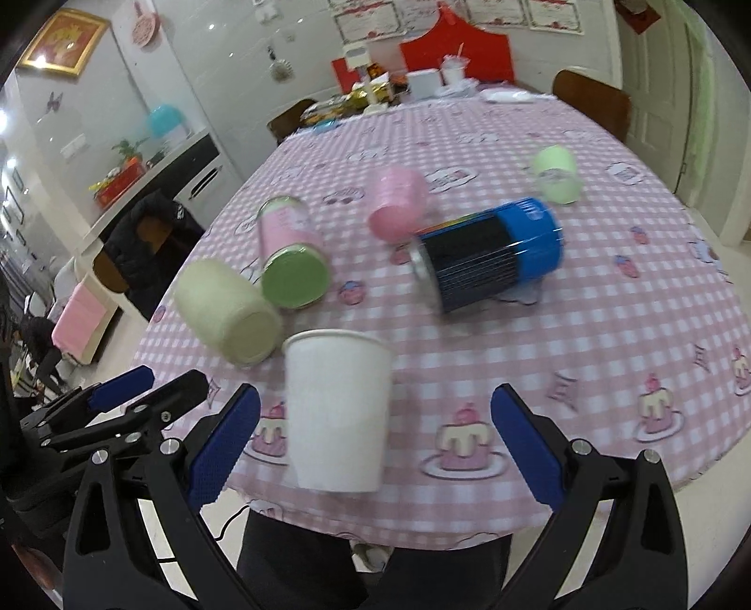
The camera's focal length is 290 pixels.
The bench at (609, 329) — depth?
173 mm
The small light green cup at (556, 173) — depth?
246 mm
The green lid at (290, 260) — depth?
237 mm
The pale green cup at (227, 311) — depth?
207 mm
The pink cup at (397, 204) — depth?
258 mm
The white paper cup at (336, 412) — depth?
144 mm
